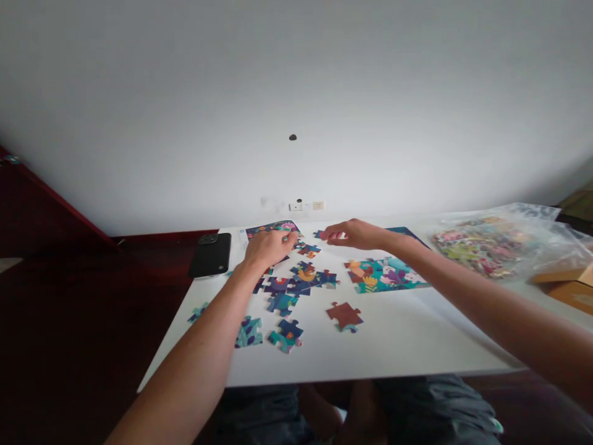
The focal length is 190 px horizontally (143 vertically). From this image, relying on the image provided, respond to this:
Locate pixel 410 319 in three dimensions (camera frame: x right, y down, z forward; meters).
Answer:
(0.191, 0.215, 0.326)

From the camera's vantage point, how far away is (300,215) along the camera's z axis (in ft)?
4.905

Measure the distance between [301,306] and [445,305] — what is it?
0.257m

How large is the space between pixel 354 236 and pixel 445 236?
27.2 centimetres

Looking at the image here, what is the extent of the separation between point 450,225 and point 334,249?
33.3 cm

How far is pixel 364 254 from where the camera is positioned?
0.468 meters

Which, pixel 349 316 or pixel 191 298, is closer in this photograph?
pixel 349 316

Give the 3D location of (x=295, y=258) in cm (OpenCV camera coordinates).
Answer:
(-0.4, 11.7, 46.7)

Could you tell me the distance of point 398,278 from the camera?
0.400m

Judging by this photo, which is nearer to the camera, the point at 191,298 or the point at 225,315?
the point at 225,315

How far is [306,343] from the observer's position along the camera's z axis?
11.76 inches

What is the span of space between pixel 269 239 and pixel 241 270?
0.091 metres

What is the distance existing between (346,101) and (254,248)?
1.190m

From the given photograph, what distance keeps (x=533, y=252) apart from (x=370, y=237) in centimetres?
31.8

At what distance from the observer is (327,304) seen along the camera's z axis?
35.4 centimetres

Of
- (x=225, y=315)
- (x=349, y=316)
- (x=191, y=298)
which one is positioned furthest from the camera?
(x=191, y=298)

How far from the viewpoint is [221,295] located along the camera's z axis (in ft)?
1.030

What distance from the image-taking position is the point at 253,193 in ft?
4.669

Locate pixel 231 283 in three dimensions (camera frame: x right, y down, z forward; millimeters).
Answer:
(-112, 139, 327)

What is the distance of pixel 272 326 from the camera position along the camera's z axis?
32.5 cm

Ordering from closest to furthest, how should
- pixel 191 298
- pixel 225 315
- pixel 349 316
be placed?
pixel 225 315
pixel 349 316
pixel 191 298

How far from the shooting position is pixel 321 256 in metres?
0.471
